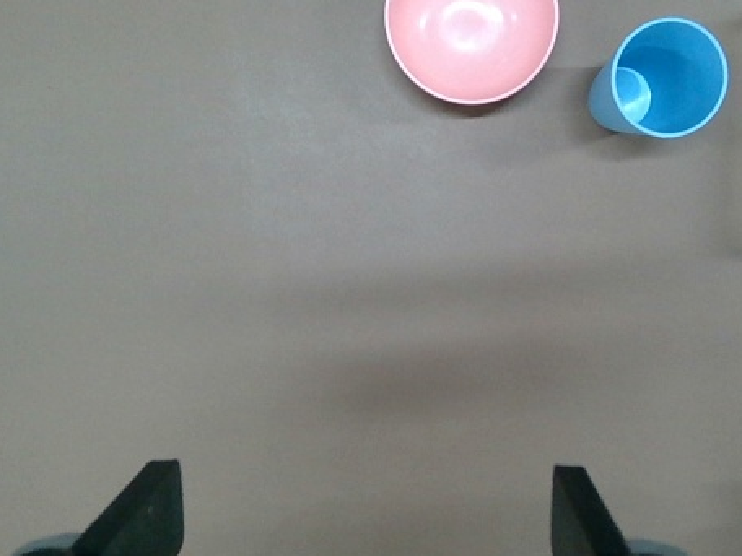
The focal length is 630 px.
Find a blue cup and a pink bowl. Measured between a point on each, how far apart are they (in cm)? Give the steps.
Blue cup: pixel (661, 88), depth: about 52.7 cm
Pink bowl: pixel (472, 2), depth: about 52.7 cm
Offset in the image plane: about 17.4 cm
Depth offset = 52.7 - 52.7 = 0.0 cm
Total distance = sqrt(offset in the image plane^2 + depth offset^2) = sqrt(17.4^2 + 0.0^2) = 17.4 cm
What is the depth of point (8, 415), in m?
0.567
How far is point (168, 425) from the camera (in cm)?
57.0
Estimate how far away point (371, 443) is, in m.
0.575
